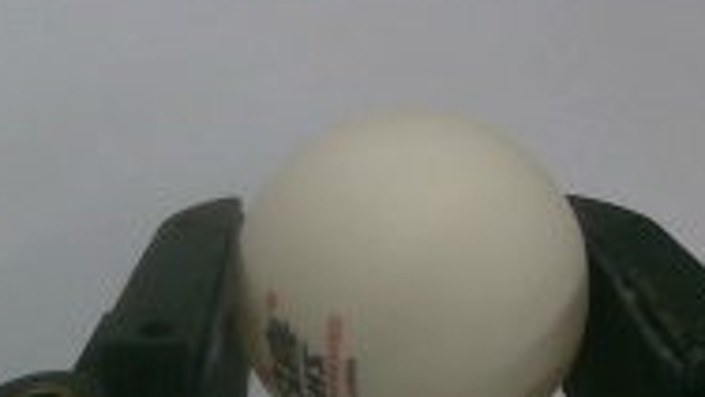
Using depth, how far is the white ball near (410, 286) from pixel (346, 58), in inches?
About 9.1 in.
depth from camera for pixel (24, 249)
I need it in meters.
About 0.212 m.
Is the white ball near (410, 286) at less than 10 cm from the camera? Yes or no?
Yes.
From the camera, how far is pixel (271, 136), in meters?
About 0.258 m.
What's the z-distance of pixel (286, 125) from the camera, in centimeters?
About 26.2 cm.
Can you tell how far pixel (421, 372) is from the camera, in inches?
About 2.6 in.
